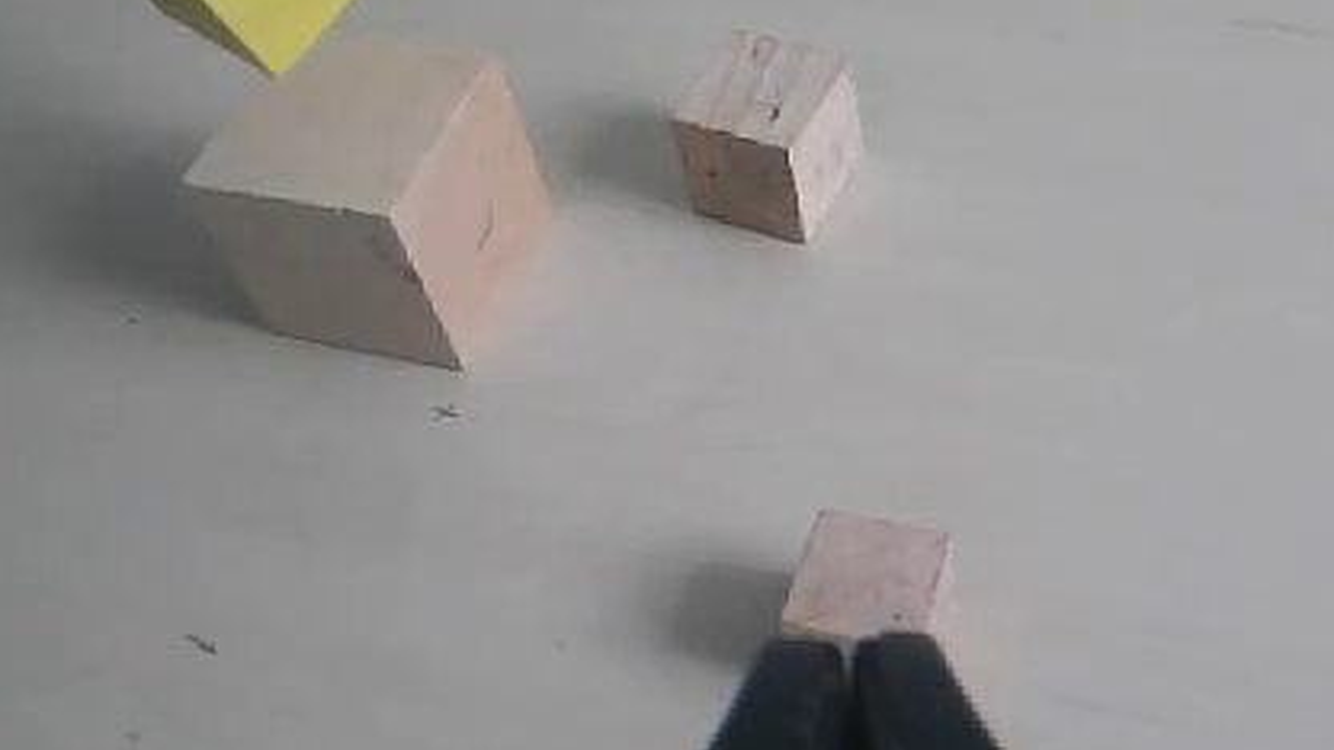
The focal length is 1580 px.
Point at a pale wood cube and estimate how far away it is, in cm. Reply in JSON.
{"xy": [373, 200], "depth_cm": 49.9}
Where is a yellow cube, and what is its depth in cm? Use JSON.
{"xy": [267, 17], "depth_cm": 45.5}
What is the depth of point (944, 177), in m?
0.588
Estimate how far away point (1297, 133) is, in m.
0.580
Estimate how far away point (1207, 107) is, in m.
0.594
